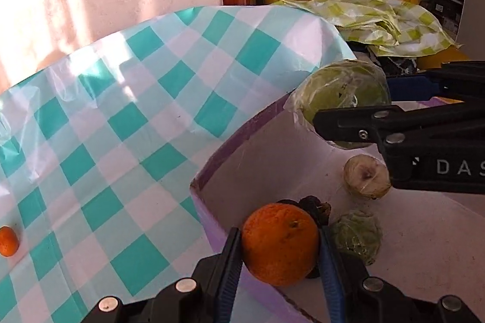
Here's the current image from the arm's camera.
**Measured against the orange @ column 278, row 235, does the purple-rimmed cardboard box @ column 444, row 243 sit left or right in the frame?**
right

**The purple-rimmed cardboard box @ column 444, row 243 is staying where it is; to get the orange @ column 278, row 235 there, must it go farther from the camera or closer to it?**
farther

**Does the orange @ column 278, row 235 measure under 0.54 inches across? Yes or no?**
no

